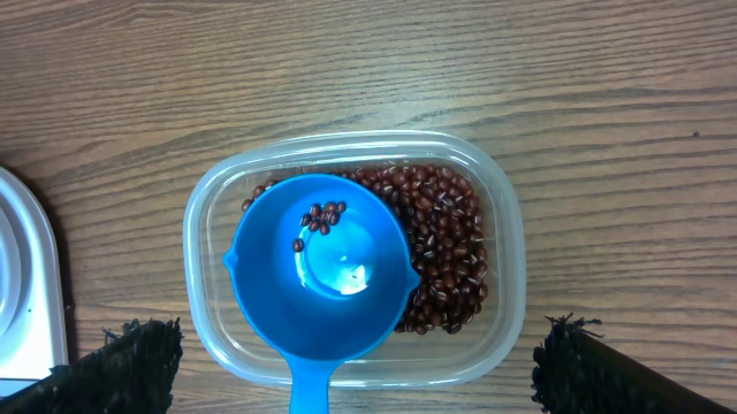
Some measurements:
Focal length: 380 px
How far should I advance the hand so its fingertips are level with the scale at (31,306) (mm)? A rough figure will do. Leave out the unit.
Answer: 131
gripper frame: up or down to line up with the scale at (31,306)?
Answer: down
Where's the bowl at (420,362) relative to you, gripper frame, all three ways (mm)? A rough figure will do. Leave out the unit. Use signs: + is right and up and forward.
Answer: [+26, -71, +59]
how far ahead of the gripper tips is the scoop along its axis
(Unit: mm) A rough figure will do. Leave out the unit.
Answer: 104
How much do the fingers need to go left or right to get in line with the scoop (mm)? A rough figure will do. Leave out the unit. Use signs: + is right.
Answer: -27
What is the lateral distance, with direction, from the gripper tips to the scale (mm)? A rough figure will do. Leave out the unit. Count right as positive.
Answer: -232
